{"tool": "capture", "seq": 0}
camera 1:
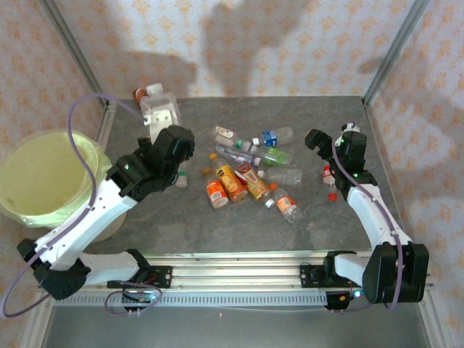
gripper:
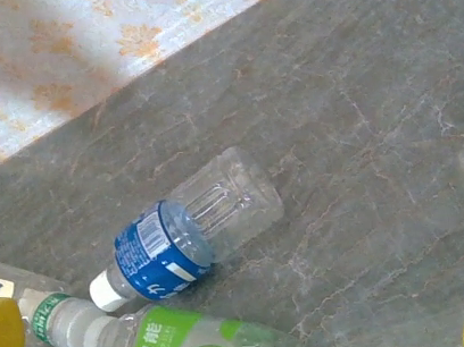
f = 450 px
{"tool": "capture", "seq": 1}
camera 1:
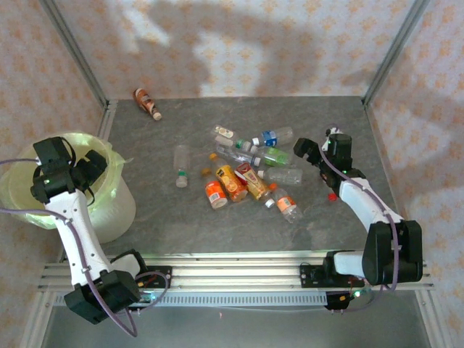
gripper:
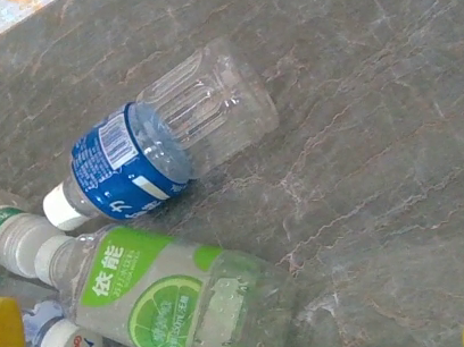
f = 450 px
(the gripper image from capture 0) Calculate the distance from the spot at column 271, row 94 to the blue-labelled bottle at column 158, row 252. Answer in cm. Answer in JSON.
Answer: {"value_cm": 17.9}
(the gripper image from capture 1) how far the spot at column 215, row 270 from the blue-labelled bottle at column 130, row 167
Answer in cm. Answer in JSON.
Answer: {"value_cm": 8.6}
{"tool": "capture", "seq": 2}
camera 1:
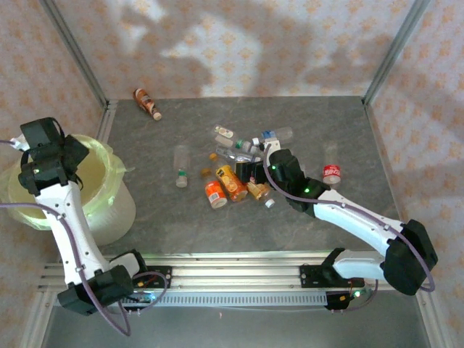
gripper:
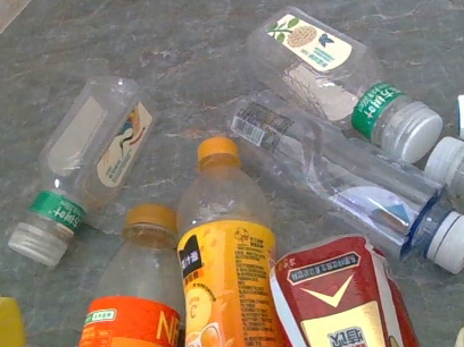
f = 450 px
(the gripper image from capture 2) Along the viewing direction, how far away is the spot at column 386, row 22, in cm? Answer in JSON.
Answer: {"value_cm": 39.8}
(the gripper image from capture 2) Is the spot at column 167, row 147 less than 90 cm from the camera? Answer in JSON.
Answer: {"value": true}
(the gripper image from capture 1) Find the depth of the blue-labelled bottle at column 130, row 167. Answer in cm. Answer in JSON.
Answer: {"value_cm": 25.4}
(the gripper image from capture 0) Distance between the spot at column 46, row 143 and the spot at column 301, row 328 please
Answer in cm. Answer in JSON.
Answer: {"value_cm": 43.4}
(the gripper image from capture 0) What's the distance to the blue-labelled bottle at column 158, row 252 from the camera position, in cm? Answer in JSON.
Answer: {"value_cm": 31.3}
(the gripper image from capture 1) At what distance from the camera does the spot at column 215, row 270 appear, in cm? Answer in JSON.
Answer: {"value_cm": 20.3}
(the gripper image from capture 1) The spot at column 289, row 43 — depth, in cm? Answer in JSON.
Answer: {"value_cm": 29.9}
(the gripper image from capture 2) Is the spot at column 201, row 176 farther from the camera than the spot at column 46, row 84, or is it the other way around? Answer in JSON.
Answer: {"value": "spot at column 46, row 84"}
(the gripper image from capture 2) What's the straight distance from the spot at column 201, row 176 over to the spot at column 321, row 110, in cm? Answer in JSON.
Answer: {"value_cm": 10.1}
